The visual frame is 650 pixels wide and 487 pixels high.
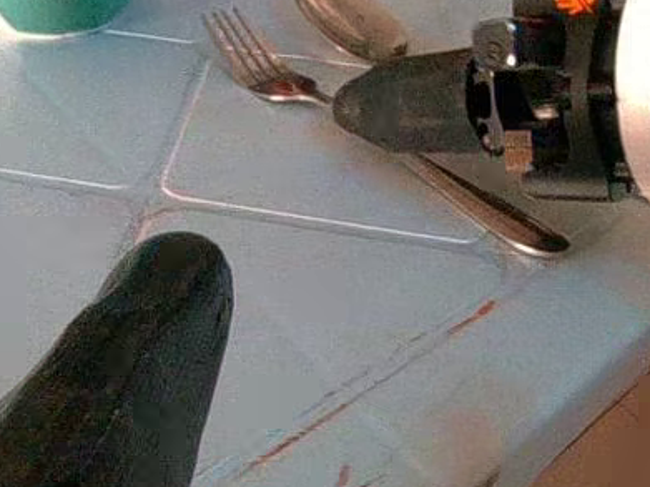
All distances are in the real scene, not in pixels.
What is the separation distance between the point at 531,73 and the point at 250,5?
196 millimetres

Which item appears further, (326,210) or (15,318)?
(326,210)

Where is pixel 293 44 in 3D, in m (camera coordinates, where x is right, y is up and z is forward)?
(-0.013, 0.085, 0.290)

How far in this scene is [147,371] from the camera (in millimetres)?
71

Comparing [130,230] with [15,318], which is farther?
[130,230]

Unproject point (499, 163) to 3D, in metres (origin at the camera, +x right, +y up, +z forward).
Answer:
(0.060, 0.027, 0.223)

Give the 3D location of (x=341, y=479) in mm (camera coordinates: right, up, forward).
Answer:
(4, -49, 138)

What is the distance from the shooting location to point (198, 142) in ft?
0.757

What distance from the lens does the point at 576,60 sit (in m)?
0.146

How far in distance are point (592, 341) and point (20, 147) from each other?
0.604ft

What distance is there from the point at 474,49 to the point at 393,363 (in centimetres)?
7.9

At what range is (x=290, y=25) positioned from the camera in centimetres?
30.3

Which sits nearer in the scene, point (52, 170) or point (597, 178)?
point (597, 178)

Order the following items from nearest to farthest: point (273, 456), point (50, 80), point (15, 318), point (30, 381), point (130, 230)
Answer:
point (30, 381) < point (273, 456) < point (15, 318) < point (130, 230) < point (50, 80)

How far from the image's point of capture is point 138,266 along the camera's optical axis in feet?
0.288

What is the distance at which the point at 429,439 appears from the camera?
144 millimetres

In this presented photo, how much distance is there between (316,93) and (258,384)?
13.3 centimetres

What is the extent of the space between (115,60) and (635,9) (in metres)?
0.202

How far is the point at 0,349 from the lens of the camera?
162mm

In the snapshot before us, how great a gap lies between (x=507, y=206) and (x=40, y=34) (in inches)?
7.59

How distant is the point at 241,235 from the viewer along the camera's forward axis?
0.195 meters

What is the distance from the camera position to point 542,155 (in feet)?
0.527

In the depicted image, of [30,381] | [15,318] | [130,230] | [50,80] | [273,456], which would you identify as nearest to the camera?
[30,381]
